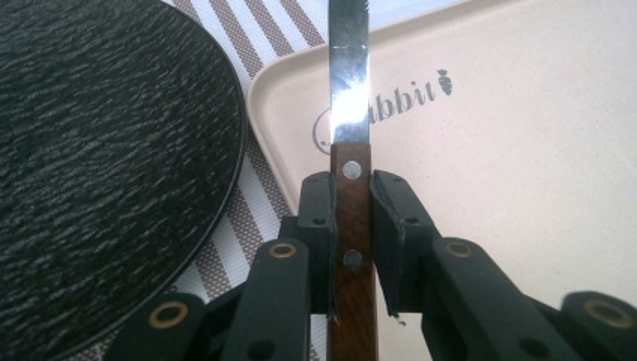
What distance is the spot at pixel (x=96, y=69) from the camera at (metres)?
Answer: about 0.184 m
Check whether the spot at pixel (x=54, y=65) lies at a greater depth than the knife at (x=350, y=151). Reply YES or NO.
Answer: YES
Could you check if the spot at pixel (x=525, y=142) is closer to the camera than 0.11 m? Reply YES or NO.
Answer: NO
